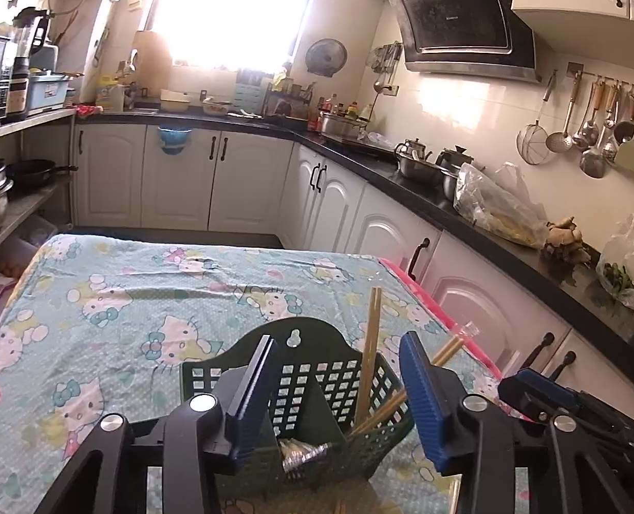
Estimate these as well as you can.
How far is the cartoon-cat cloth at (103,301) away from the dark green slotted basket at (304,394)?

Approximately 0.349 meters.

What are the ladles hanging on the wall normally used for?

Stirring and serving food.

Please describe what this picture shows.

The picture shows a kitchen with white cabinets and dark countertops, where black gripper jaws are positioned near a dark green slotted basket on a table covered with a cartoon-patterned cloth.

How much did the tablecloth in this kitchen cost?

The price of the tablecloth cannot be determined from the photo.

